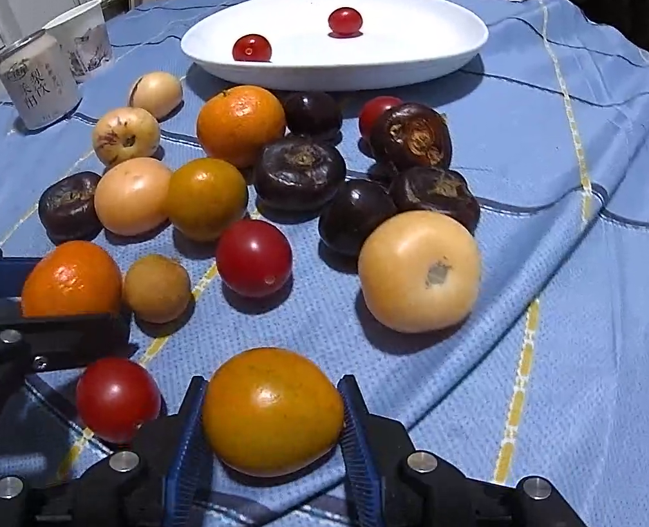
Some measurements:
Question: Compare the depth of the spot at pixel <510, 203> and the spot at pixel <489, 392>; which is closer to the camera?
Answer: The spot at pixel <489, 392>

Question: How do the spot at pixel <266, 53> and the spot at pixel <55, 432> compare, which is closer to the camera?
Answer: The spot at pixel <55, 432>

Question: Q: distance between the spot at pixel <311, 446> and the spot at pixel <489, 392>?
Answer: 6.8 cm

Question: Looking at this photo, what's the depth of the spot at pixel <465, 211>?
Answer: 15.5 cm

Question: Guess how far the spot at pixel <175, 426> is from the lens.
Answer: 8.4 cm

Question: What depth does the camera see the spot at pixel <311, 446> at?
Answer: 9.4 cm

